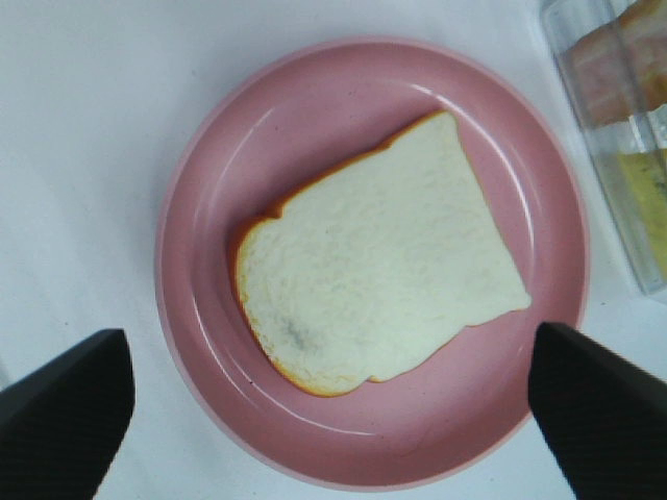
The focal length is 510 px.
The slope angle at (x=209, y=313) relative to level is 31 degrees.
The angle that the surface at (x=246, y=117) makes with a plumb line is 39 degrees.
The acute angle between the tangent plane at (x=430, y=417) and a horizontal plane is 24 degrees.
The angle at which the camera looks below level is 78 degrees.
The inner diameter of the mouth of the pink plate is 0.202 meters.
